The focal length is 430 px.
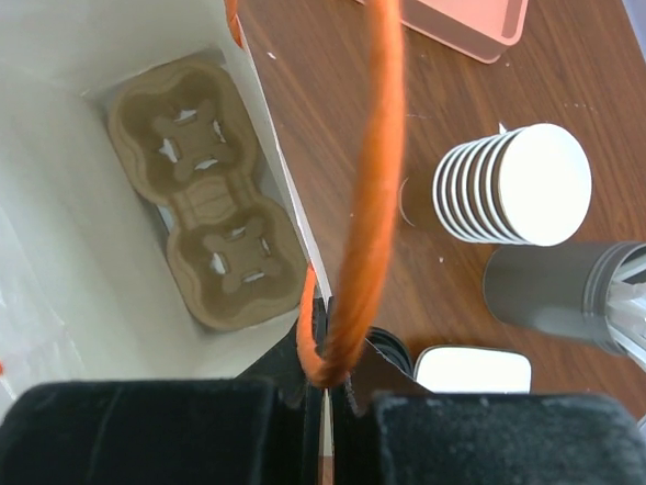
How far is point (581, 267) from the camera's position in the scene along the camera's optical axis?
0.386 m

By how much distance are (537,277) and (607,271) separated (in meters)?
0.073

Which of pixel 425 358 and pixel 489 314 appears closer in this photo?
pixel 425 358

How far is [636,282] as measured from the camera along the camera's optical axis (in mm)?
391

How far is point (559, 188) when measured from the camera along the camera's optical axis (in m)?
0.316

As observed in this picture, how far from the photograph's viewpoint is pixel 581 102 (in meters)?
0.546

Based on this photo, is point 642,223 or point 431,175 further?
point 642,223

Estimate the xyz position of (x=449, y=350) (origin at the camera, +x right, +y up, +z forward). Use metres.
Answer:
(0.134, -0.115, 0.453)

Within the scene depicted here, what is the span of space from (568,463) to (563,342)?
1.978ft

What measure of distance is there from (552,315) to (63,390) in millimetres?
453

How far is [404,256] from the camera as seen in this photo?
46.8 centimetres

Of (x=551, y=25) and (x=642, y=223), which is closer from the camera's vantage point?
(x=551, y=25)

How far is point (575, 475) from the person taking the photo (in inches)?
1.13

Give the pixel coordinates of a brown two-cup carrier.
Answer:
(206, 192)

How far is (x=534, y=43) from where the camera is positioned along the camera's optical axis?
0.521 m

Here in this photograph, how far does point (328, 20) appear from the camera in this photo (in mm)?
435

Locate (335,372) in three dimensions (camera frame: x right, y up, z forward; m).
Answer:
(0.002, -0.024, 0.080)

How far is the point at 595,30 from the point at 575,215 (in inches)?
14.98
